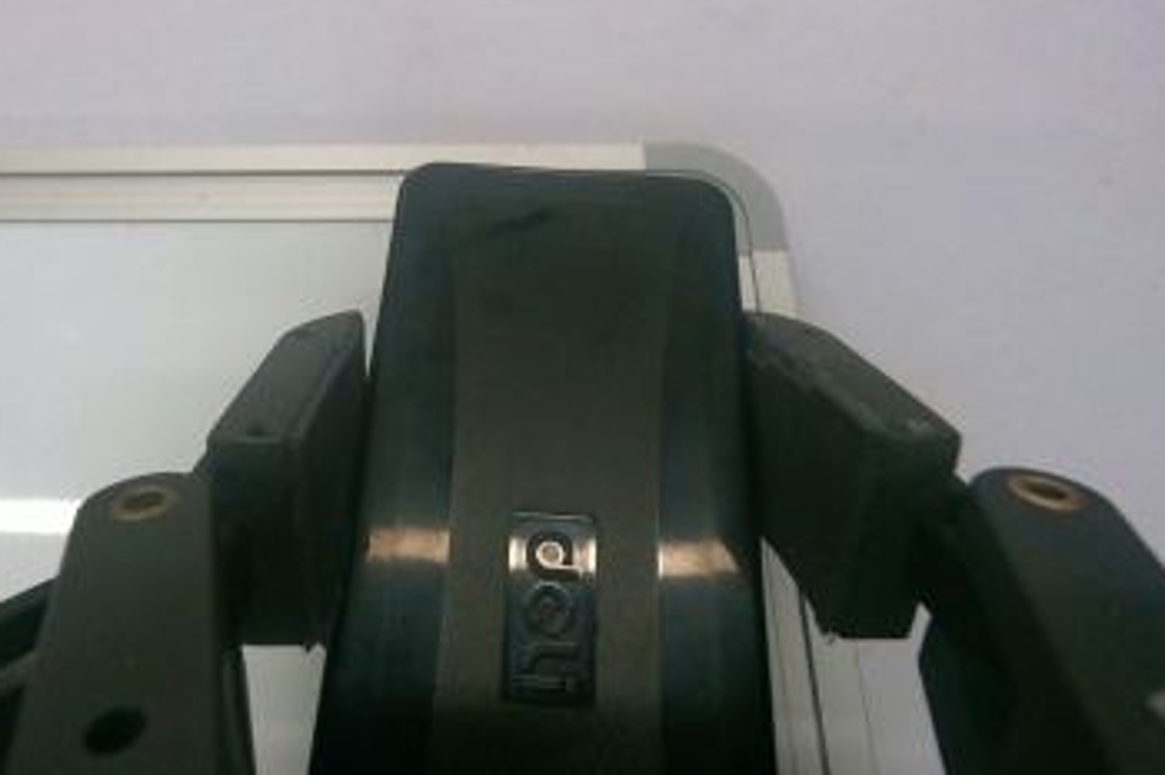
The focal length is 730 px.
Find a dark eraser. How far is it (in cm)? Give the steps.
Location: (560, 527)
Edges: (367, 467), (740, 467)
Size in the image = 740 − 367 = 373 px
True size ≈ 4.4 cm
Depth = focal length × true size / size in the image = 730 × 4.4 / 373 = 8.6 cm
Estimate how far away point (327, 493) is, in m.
0.077
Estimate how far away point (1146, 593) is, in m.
0.055
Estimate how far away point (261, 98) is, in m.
0.169
